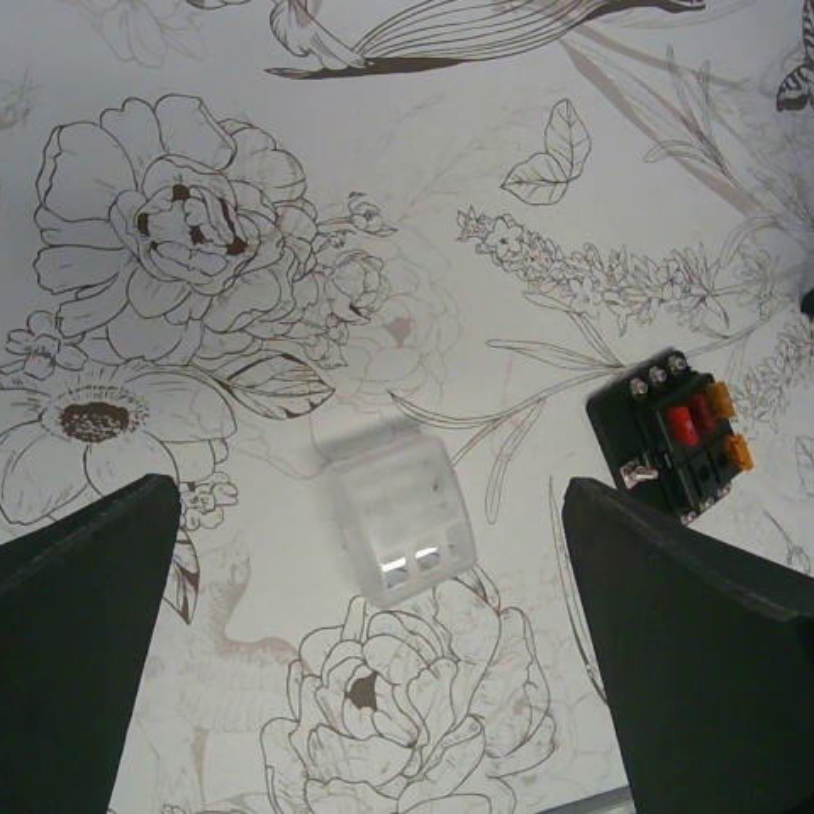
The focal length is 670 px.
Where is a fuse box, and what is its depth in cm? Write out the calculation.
Pixel: (674, 445)
Edge pixels: (634, 366), (708, 505)
Apparent size = √((708 − 634)² + (505 − 366)²) = 157 px
Real size ≈ 8.2 cm
Distance from the camera = focal length × real size ÷ apparent size = 670 × 8.2 ÷ 157 = 35.0 cm
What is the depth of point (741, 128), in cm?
38.5
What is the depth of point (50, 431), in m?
0.23
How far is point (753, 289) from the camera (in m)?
0.38
